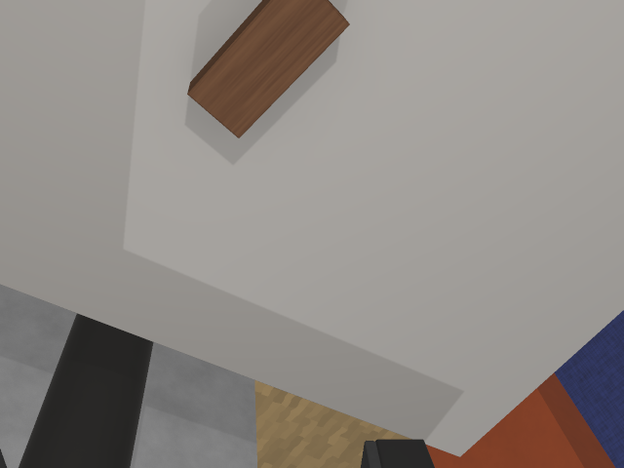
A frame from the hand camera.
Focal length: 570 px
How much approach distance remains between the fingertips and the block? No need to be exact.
18 cm
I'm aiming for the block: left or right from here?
right
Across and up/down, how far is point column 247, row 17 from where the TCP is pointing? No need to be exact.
right by 1 cm, then up by 4 cm
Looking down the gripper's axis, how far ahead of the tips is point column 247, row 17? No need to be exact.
20 cm
